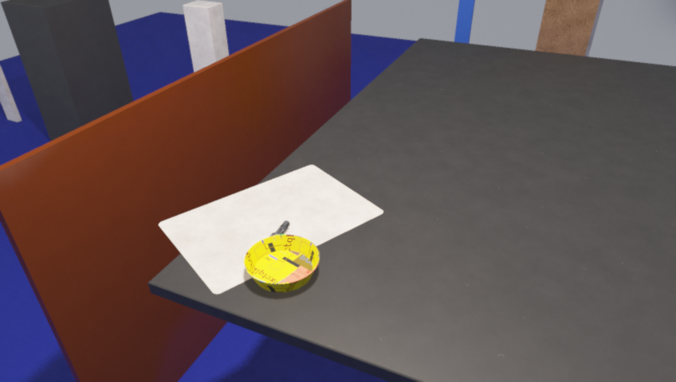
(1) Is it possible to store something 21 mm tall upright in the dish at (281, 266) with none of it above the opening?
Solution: yep
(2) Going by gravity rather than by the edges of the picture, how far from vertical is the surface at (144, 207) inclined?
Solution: 0°
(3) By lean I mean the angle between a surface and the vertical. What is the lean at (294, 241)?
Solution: 23°
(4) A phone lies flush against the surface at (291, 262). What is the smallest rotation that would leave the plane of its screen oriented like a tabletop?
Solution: 0°
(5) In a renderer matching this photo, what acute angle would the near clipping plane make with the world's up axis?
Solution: 33°
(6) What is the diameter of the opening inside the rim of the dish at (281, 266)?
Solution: 137 mm
